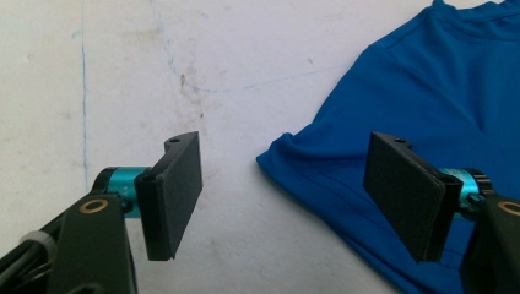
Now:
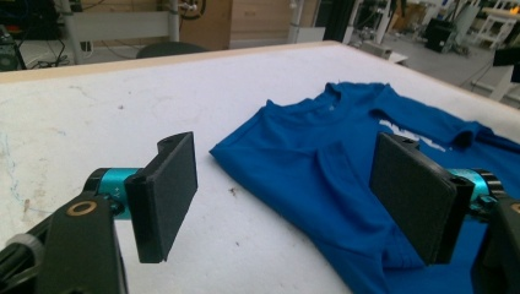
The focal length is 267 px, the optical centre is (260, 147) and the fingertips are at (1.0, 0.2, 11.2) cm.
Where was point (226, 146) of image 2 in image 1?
[381, 49]
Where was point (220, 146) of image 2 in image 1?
[373, 48]
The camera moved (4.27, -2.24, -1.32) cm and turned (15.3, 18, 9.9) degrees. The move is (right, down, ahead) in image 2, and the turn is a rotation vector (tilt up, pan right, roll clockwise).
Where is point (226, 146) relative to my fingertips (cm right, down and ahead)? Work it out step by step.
Match in image 1: (381, 49)
Lens distortion: small
Without the rotation = (381, 49) rotated by (-15.3, -18, -9.9) degrees = (276, 119)
Shift in x = 276 - 226 = 50 px
Pixels from centre = 276 - 260 = 16 px
Depth = (focal length * move right - pixels from centre * move ahead) / shift = (267 * 4.27 - 16 * (-1.32)) / 50 = (1140.09 - (-21.12)) / 50 = 1161.21 / 50 = 23.2 cm
Right of the camera = (x - centre x) * depth / focal length = (226 - 260) * 23.2 / 267 = -3.0 cm
Down from the camera = (y - centre y) * depth / focal length = (146 - 147) * 23.2 / 267 = -0.1 cm
From the fingertips = (right, down, depth) - fingertips = (-3.0, -0.1, 23.2) - (1.0, 0.2, 11.2) = (-4.0, -0.3, 12.0) cm
Between the fingers? no
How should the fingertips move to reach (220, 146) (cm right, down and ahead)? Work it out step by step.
Match in image 1: (373, 48)
Lens distortion: small
Without the rotation = (373, 48) rotated by (-15.3, -18, -9.9) degrees = (269, 119)
Shift in x = 269 - 220 = 49 px
Pixels from centre = 269 - 260 = 9 px
Depth = (focal length * move right - pixels from centre * move ahead) / shift = (267 * 4.27 - 9 * (-1.32)) / 49 = (1140.09 - (-11.88)) / 49 = 1151.97 / 49 = 23.5 cm
Right of the camera = (x - centre x) * depth / focal length = (220 - 260) * 23.5 / 267 = -3.5 cm
Down from the camera = (y - centre y) * depth / focal length = (146 - 147) * 23.5 / 267 = -0.1 cm
From the fingertips = (right, down, depth) - fingertips = (-3.5, -0.1, 23.5) - (1.0, 0.2, 11.2) = (-4.5, -0.3, 12.3) cm
Between the fingers? no
